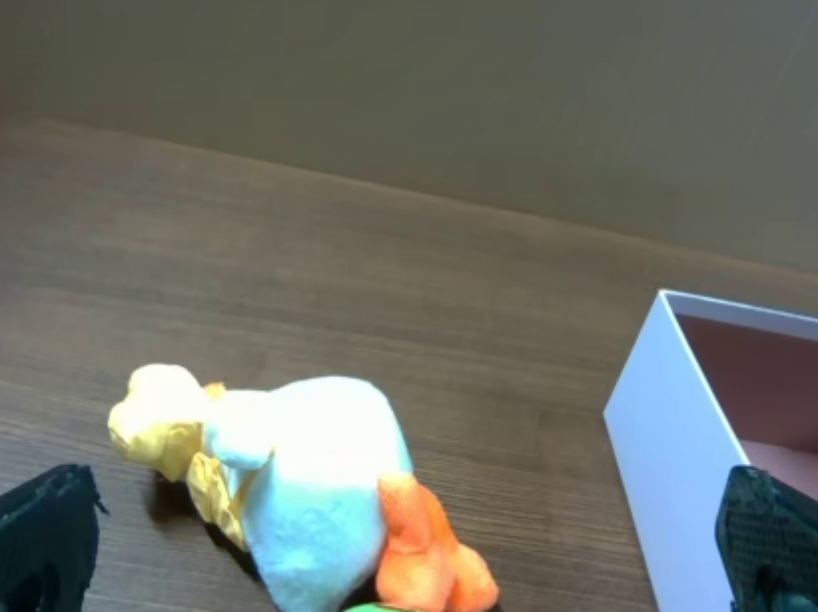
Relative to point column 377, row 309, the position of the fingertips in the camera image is lower.
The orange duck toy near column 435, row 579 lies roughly 0.168 m from the fingertips.
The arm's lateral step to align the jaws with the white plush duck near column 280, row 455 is 0.049 m left.
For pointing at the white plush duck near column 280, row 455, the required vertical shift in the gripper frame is down.
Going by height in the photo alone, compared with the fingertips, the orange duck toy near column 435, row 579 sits lower.
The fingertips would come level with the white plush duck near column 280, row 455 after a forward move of 0.115 m.
